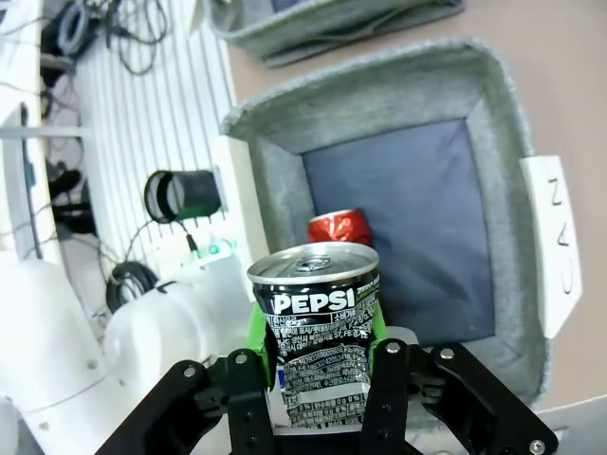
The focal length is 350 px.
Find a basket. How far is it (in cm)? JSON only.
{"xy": [379, 107], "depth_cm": 28.6}
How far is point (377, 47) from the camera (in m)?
0.301
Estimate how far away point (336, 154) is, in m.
0.327
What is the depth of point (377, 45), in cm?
30.0
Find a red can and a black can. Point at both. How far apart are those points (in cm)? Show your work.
Red can: at (339, 227), depth ≈ 28.6 cm
Black can: at (319, 335), depth ≈ 12.0 cm
Difference in the image plane ≈ 4.8 cm
Depth difference = 28.6 − 12.0 = 16.6 cm
Total distance = √(difference in the image plane² + depth difference²) = √(4.8² + 16.6²) = 17.3 cm
